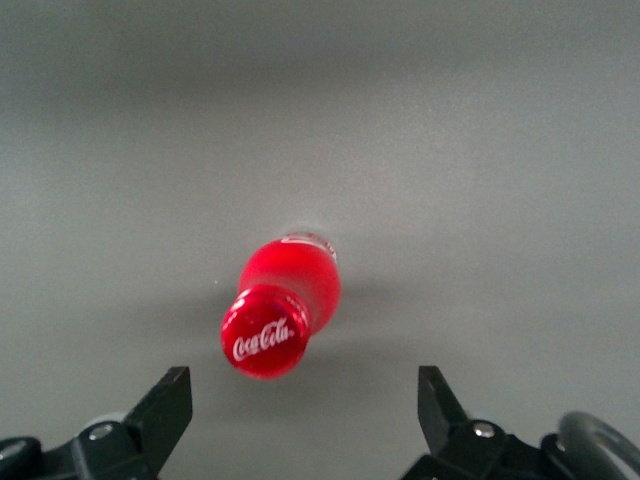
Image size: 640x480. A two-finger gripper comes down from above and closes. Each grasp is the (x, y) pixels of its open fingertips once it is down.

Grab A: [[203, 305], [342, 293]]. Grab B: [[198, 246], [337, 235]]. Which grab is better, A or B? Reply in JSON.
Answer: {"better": "A", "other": "misses"}

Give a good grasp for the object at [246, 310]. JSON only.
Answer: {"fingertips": [[226, 270], [338, 323]]}

